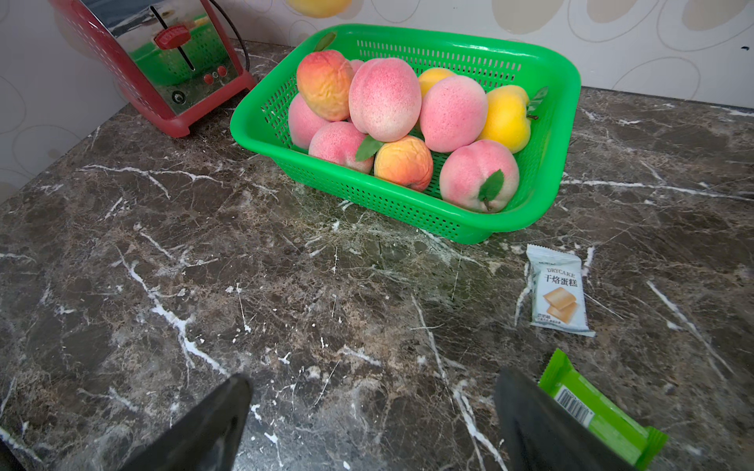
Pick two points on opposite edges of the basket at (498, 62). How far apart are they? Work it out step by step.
Physical size ≈ 37.7 cm
Edge pixels: (250, 92), (565, 158)
Apparent size = sqrt((565 - 250)^2 + (158 - 92)^2) = 322 px
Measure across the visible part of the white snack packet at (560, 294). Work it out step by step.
Physical size ≈ 8.2 cm
Edge pixels: (558, 251), (563, 331)
Apparent size = sqrt((563 - 558)^2 + (331 - 251)^2) = 80 px
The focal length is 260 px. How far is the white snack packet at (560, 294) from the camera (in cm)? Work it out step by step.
Distance from the camera = focal length * physical size / apparent size = 260 * 8.2 / 80 = 26.6 cm
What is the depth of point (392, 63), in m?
0.274
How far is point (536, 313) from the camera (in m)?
0.257
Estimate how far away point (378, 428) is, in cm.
23.9
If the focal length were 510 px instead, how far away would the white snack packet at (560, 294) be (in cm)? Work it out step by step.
Distance from the camera = focal length * physical size / apparent size = 510 * 8.2 / 80 = 52.3 cm
